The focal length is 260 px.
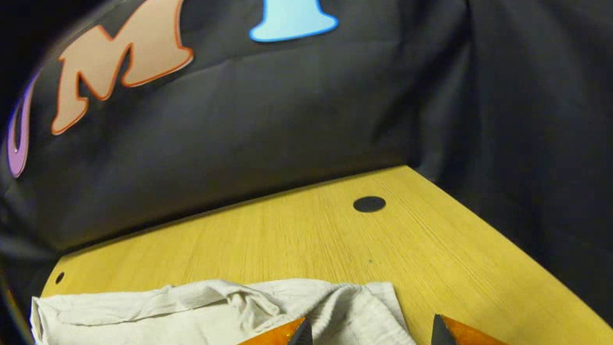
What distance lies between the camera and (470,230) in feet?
0.946

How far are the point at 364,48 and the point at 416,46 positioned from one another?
12.8 cm

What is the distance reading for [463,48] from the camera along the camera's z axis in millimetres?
477

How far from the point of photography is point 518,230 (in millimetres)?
446

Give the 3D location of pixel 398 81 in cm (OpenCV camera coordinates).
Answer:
(17.1, -21.6, 45.6)

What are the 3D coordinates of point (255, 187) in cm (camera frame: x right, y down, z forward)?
(-10.6, 3.0, 51.1)

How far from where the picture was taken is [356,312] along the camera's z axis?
0.181 meters

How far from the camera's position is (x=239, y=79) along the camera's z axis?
0.404 metres

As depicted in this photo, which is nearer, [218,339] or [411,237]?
[218,339]

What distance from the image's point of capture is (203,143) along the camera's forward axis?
44.3 centimetres

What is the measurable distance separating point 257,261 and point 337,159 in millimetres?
283

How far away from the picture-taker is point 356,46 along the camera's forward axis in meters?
0.413

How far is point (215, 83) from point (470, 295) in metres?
0.508

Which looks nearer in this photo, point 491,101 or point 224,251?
point 224,251

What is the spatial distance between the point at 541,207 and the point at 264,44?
2.312 feet

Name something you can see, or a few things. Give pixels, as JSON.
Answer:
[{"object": "trousers", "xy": [126, 329]}]

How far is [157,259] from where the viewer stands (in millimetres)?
386
